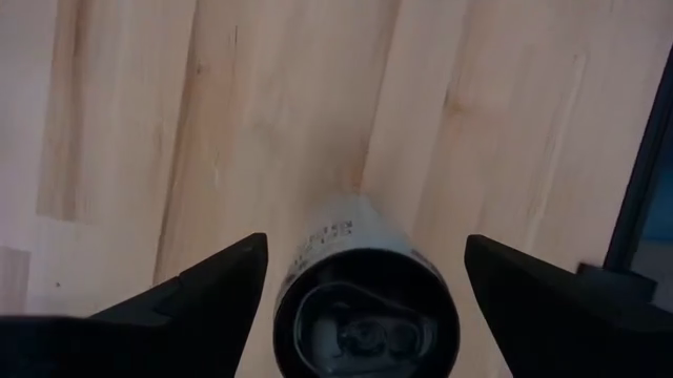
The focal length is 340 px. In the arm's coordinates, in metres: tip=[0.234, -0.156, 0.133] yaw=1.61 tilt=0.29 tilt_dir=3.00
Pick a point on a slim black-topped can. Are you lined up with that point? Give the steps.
Slim black-topped can: at (365, 321)
Spot straight below the gripper: (370, 251)
Offset right in the picture ≈ -0.004 m
Offset up in the picture ≈ -0.017 m
Picture right, in the arm's axes = (cos(yaw), sin(yaw)) = (cos(1.61), sin(1.61)) = (-0.039, 0.999)
Picture up, in the arm's axes = (-sin(yaw), cos(yaw)) = (-0.999, -0.039)
Move = offset right × picture right + offset up × picture up = -0.004 × (-0.039, 0.999) + (-0.017) × (-0.999, -0.039) = (0.017, -0.003) m
New position = tip + move = (0.234, -0.156) + (0.017, -0.003) = (0.251, -0.159) m
Length of the move = √(0.017² + (-0.003)²) = 0.017 m
Lined up (within 0.02 m)? 0.017 < 0.02, so yes
